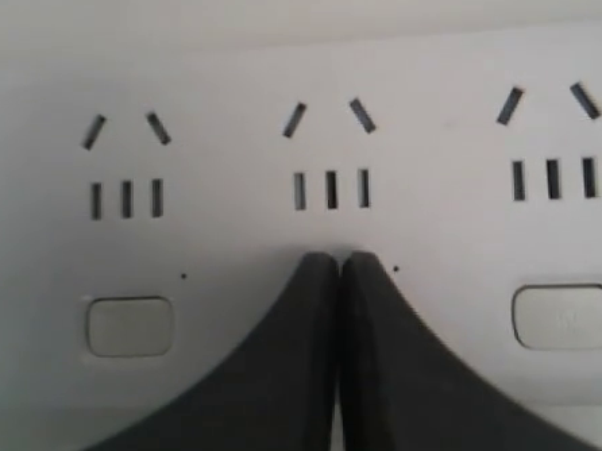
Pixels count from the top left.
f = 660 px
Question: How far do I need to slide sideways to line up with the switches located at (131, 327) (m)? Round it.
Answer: Close to 0.04 meters left.

